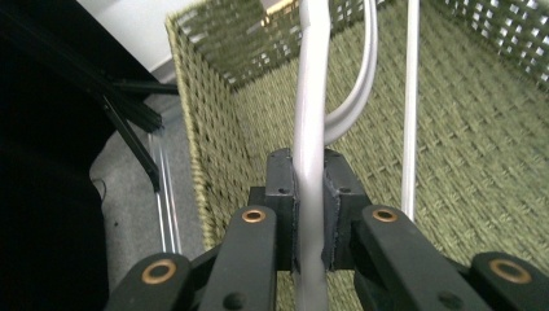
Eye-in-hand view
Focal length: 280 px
The spot at pixel (x=352, y=23) has a depth from the camera of 0.326 m.
The spot at pixel (x=146, y=252) and the spot at pixel (x=402, y=268) are 1.129 m apart.
Measured in 3D, the distance from the spot at pixel (x=352, y=23) to the spot at pixel (x=306, y=271) is 0.315 m.
From the camera's viewpoint, the farther of the spot at pixel (x=400, y=91) and the spot at pixel (x=306, y=271) is the spot at pixel (x=400, y=91).
From the camera, the spot at pixel (x=146, y=252) is more distant than the spot at pixel (x=402, y=268) by 0.961 m.
